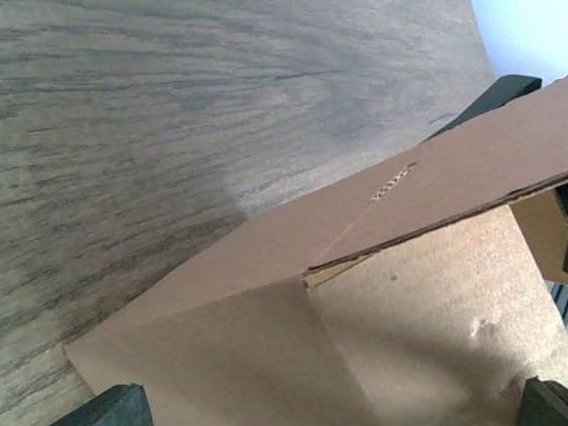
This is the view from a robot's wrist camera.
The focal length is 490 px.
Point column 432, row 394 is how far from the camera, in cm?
It's roughly 8.7 centimeters from the lens.
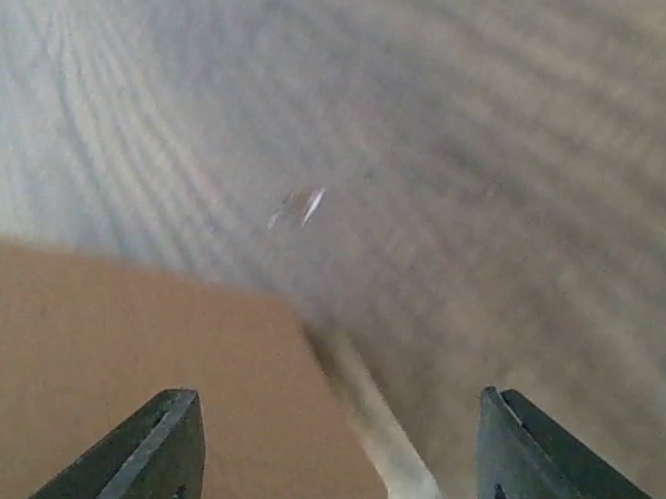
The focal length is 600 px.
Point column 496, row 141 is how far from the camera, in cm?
It's roughly 15.8 centimeters from the lens.
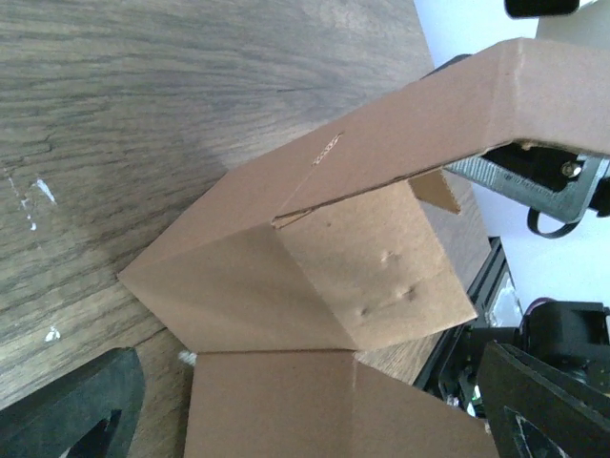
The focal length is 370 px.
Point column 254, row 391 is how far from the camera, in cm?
It's roughly 16.7 centimeters from the lens.
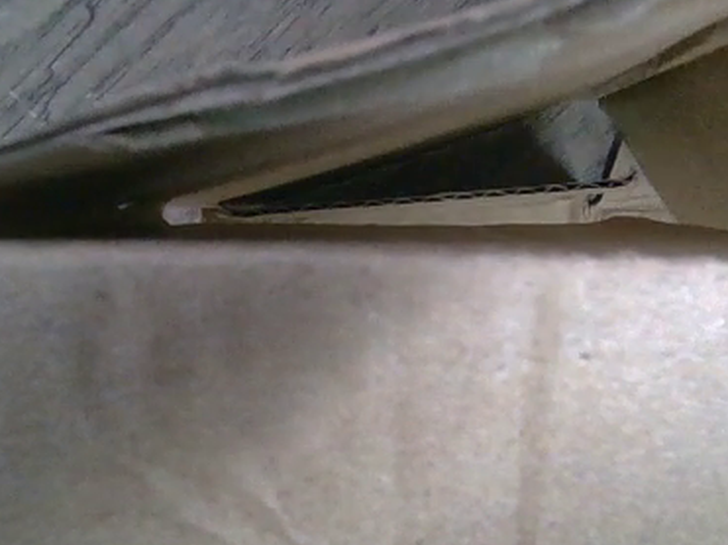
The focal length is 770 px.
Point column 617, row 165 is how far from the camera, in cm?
It's roughly 14.0 centimeters from the lens.
